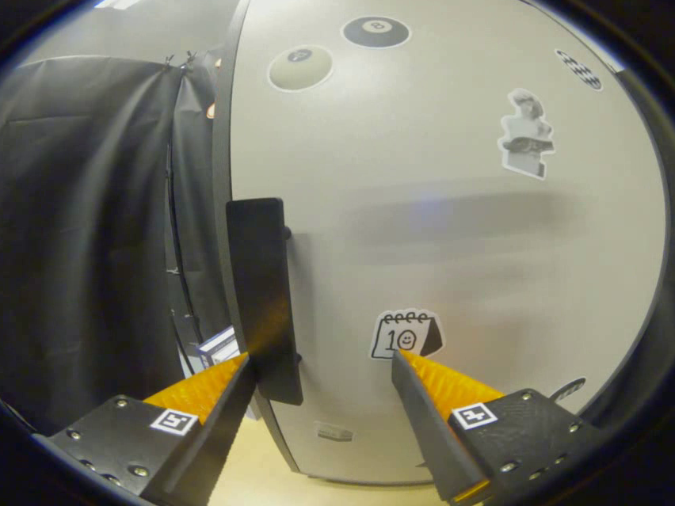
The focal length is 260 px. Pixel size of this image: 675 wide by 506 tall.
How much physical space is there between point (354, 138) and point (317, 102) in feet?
0.113

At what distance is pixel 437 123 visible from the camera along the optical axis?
0.358ft

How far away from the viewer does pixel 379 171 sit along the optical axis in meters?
0.121

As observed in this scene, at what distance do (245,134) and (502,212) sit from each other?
0.151m

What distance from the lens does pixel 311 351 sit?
0.148 m

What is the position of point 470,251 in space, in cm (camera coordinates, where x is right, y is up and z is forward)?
(6.7, 0.1, 11.8)

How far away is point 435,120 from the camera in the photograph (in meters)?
0.109

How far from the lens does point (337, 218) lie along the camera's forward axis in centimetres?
13.0

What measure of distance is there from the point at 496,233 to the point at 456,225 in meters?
0.022

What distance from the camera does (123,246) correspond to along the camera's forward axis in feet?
1.458

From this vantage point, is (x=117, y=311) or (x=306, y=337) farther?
(x=117, y=311)

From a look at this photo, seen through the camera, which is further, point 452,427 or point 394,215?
point 394,215

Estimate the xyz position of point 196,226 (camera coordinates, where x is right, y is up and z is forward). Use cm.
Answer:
(-45.3, 10.1, 74.5)

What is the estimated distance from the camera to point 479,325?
0.123m

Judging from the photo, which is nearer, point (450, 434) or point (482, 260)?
point (450, 434)

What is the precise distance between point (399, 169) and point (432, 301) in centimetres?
7.8

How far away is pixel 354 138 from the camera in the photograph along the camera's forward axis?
0.395 ft

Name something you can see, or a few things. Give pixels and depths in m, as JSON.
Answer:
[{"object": "cabinet door", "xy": [447, 222], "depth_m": 0.118}]
